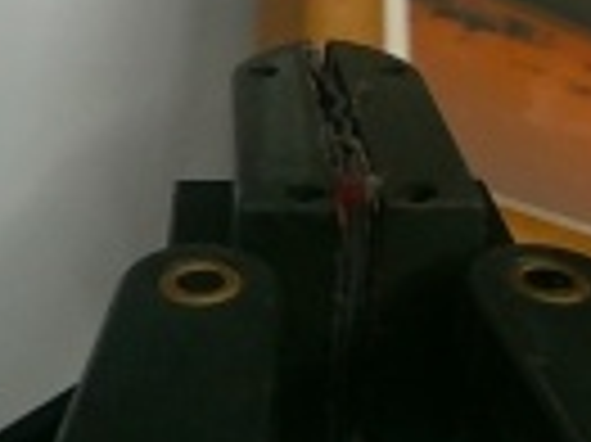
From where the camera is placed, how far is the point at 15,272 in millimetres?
172

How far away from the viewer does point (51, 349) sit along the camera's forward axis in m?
0.168

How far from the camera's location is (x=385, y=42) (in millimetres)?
141

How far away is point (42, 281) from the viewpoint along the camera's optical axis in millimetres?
173

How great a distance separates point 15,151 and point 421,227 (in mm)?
119

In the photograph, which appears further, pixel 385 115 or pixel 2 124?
pixel 2 124

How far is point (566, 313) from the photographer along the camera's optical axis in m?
0.073

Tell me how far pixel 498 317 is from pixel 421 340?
0.039 ft

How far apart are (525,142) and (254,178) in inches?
3.01

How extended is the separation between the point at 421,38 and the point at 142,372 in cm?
9.6

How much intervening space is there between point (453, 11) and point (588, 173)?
0.110 feet

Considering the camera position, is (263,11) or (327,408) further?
(263,11)

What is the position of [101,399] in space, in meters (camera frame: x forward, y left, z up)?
(0.064, 0.013, -0.011)

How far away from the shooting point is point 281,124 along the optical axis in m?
0.094

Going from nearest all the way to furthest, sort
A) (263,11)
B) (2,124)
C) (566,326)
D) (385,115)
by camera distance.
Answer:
(566,326) → (385,115) → (263,11) → (2,124)

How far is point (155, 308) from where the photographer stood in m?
0.073

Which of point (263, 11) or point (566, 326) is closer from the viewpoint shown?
point (566, 326)

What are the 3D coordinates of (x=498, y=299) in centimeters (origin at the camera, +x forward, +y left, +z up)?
(7.5, -1.5, -0.6)

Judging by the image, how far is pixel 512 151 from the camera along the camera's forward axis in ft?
0.484

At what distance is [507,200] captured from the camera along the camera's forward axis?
0.139 m

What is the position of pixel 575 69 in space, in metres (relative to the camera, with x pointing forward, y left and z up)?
(0.170, -0.048, 0.026)

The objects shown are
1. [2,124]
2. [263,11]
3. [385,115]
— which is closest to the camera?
[385,115]

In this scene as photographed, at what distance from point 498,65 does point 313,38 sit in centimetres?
4.2
